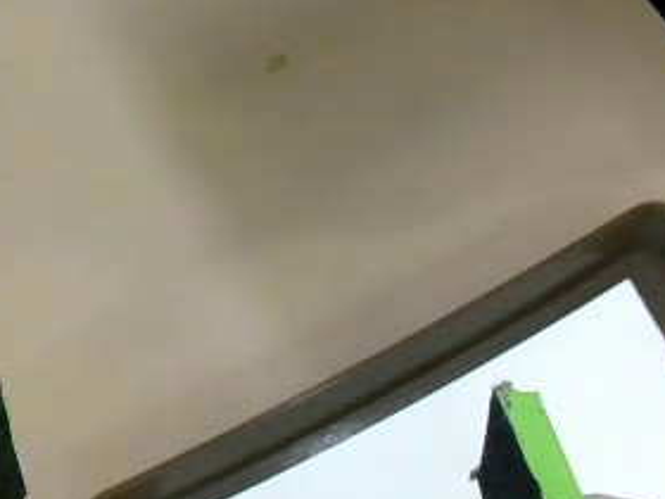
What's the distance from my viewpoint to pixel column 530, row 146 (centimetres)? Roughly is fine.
Pixel column 530, row 146 sits about 45 cm away.

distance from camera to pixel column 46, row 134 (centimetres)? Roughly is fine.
I'd estimate 49 cm.

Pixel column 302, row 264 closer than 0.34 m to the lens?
no

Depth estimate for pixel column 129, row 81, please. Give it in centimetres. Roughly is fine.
It's about 50 cm away.

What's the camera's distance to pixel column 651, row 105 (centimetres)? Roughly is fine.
It's about 45 cm away.

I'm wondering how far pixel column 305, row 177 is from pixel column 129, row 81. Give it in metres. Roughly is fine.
Around 0.13 m, point to point.

